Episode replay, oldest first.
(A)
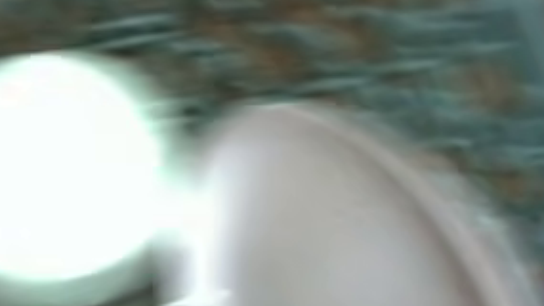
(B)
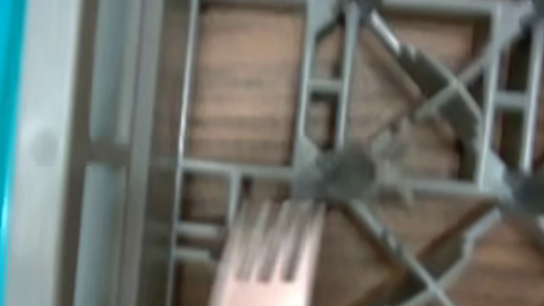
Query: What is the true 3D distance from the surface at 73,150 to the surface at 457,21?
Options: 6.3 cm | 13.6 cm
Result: 13.6 cm
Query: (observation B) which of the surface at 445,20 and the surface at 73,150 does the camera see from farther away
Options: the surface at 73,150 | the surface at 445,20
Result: the surface at 445,20
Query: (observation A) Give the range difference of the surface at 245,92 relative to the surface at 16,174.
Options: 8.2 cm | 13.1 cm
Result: 13.1 cm
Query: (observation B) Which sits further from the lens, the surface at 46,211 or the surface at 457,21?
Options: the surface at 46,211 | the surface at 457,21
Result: the surface at 457,21
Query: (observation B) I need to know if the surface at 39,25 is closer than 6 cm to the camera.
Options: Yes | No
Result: No
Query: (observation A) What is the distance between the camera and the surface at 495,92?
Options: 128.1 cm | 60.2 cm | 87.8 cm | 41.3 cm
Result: 41.3 cm
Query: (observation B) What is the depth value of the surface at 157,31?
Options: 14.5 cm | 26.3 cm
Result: 14.5 cm
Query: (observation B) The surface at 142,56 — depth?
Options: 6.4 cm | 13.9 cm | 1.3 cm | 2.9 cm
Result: 13.9 cm
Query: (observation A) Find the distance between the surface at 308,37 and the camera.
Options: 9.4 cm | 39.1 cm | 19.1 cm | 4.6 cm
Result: 39.1 cm
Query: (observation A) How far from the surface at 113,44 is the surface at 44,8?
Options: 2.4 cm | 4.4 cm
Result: 4.4 cm
